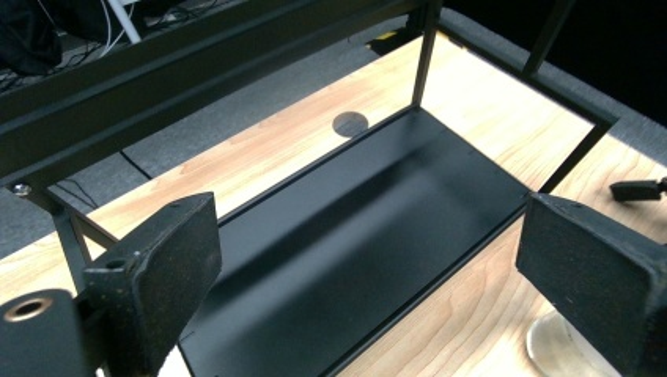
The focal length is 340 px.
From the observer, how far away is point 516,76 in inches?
12.06

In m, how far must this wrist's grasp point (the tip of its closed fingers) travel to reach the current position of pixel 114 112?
0.18

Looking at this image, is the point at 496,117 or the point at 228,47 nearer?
the point at 228,47

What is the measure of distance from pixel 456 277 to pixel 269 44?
266 millimetres

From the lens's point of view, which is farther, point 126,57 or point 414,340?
point 414,340

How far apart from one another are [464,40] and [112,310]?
1.187ft

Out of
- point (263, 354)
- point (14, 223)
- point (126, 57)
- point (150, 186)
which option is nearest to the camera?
point (126, 57)

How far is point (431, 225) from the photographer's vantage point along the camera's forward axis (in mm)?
362

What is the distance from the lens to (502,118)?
1.491 ft

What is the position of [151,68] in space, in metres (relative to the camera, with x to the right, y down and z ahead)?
(-0.109, -0.072, 0.203)

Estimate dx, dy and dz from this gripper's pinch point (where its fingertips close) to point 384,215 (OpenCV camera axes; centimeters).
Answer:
(4.5, 2.2, 25.8)

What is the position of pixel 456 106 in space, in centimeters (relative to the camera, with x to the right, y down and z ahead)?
(17.0, -11.5, 47.1)

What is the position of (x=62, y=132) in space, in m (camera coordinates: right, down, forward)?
(-0.158, -0.033, 0.197)

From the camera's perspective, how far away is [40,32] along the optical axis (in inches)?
60.07

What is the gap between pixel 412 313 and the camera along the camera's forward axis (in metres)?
0.32

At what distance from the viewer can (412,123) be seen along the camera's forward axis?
17.63 inches

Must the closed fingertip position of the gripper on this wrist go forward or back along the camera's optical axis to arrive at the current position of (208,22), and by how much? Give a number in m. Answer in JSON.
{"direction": "forward", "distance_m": 0.095}

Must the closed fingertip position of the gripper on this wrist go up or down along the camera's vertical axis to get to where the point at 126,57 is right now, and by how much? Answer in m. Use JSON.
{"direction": "up", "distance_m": 0.083}

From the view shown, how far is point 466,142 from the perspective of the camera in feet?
1.40

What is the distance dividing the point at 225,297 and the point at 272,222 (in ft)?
0.29

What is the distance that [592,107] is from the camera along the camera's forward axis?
0.27m

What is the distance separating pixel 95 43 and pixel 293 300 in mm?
1967

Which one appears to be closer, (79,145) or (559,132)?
(79,145)

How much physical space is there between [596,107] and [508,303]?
0.18 m

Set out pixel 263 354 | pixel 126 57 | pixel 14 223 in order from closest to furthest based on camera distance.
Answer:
pixel 126 57 → pixel 263 354 → pixel 14 223

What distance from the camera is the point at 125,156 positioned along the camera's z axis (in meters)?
1.29

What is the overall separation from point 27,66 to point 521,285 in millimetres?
2148
